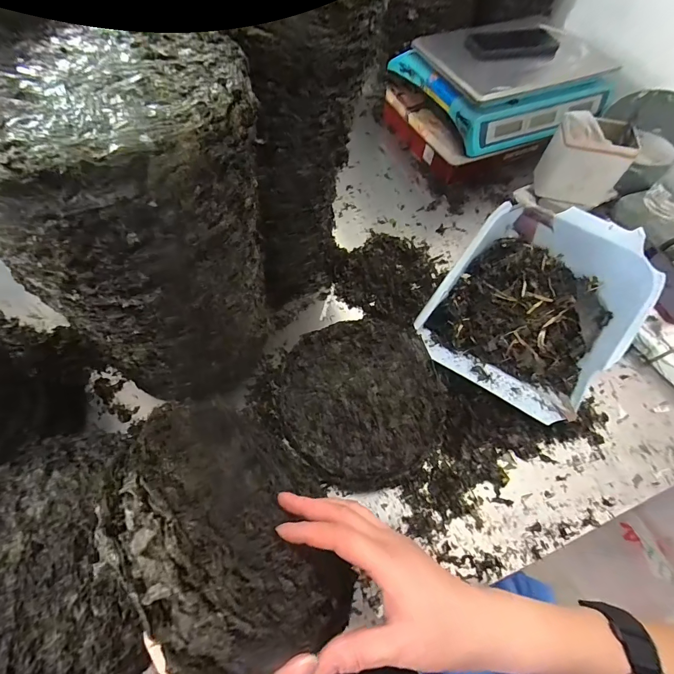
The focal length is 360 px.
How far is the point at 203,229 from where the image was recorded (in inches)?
9.99

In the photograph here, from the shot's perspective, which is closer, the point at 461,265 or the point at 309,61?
the point at 309,61

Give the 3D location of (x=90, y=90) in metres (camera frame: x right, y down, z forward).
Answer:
(-0.147, -0.147, 0.215)

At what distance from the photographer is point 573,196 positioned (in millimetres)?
682

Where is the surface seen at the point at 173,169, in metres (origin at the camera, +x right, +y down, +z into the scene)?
(-0.091, -0.093, 0.199)

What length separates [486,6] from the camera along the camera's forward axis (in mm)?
913

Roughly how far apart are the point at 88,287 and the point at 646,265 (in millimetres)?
644

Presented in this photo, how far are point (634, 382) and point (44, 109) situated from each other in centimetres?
75.3

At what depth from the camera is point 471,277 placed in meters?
0.549

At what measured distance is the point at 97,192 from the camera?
0.621 ft

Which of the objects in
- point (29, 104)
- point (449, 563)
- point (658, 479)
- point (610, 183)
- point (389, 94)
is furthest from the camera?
point (389, 94)

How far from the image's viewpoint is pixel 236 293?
34.9 centimetres

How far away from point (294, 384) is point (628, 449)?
475 mm

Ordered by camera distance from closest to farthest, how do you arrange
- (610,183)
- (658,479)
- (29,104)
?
(29,104), (658,479), (610,183)

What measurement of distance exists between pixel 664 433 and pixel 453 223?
1.581ft

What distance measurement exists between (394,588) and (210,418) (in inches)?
7.72

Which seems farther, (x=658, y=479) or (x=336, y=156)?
(x=658, y=479)

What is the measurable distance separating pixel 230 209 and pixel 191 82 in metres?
0.078

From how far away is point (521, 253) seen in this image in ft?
1.785

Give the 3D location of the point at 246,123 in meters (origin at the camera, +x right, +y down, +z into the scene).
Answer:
(-0.059, -0.140, 0.235)

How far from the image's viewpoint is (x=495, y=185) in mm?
837

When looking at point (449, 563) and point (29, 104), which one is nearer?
point (29, 104)

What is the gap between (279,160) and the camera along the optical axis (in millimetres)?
393
